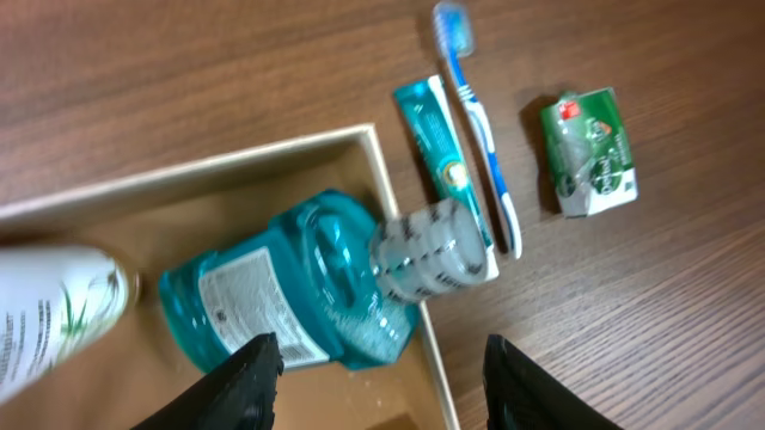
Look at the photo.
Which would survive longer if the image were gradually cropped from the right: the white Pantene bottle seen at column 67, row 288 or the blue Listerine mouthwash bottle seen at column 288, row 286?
The white Pantene bottle.
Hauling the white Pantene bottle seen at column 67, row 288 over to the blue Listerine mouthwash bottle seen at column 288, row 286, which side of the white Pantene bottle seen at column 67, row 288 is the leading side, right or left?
Right.
